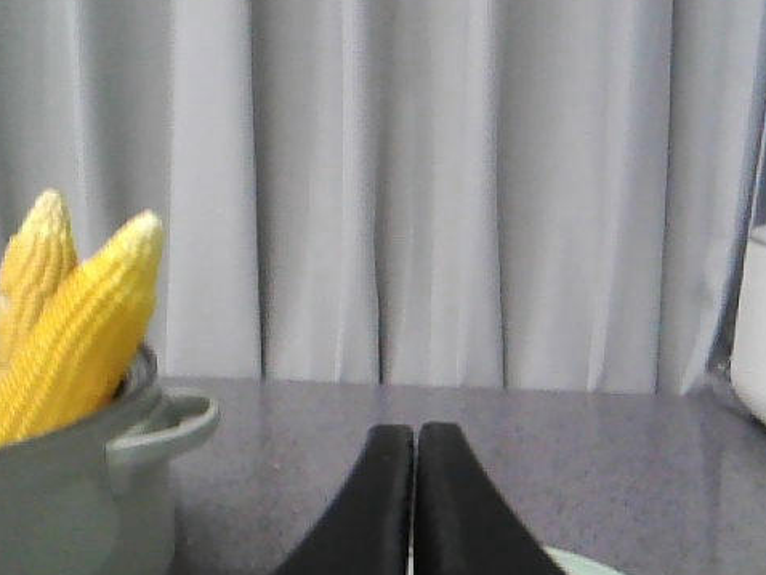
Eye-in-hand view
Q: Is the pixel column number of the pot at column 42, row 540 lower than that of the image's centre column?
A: Yes.
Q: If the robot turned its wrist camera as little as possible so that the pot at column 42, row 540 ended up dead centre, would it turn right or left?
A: Left.
